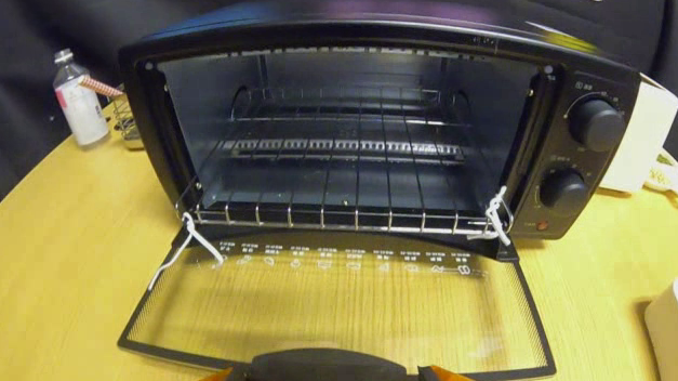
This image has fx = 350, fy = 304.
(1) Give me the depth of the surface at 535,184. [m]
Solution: 0.226 meters from the camera.
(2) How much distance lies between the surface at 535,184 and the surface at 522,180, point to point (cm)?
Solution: Estimated: 1.1 centimeters.
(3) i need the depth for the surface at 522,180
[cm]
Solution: Maybe 22.8 centimeters.
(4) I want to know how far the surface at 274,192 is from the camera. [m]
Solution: It's 0.318 meters away.
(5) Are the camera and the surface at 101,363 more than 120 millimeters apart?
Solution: yes
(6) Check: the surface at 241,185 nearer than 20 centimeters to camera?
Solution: no
